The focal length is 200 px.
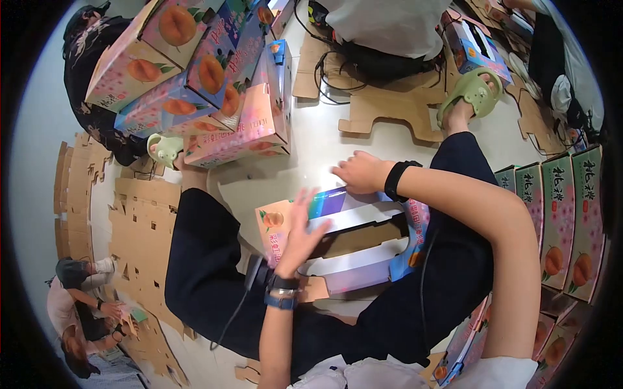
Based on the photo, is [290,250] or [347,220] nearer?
[290,250]

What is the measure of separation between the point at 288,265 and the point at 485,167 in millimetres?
425

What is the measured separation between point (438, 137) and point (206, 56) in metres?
0.585

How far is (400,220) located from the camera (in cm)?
48.9

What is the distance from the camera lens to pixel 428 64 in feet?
1.613

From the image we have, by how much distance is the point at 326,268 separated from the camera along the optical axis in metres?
0.428

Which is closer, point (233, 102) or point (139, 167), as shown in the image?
point (233, 102)

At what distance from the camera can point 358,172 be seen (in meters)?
0.347

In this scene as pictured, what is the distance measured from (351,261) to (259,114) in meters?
0.375

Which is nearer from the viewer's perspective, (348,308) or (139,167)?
(348,308)

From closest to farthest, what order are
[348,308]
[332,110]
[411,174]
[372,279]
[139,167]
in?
[411,174]
[372,279]
[348,308]
[332,110]
[139,167]

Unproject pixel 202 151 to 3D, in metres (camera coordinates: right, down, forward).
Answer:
(-0.253, -0.089, 0.401)

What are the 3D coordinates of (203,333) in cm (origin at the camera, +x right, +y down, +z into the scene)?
(-20.9, 27.4, 26.4)

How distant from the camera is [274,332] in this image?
0.282 metres

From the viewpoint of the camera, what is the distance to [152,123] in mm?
265

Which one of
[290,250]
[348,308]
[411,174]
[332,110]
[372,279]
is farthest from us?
[332,110]

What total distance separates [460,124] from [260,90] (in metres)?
0.485

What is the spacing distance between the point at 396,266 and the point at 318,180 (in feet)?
0.959

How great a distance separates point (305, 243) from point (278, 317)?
0.145 meters

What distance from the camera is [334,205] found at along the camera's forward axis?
17.41 inches

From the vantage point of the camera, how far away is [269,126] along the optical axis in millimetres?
378

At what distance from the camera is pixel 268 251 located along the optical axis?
45.4 cm

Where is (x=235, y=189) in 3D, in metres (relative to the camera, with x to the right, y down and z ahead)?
(-0.235, -0.001, 0.577)
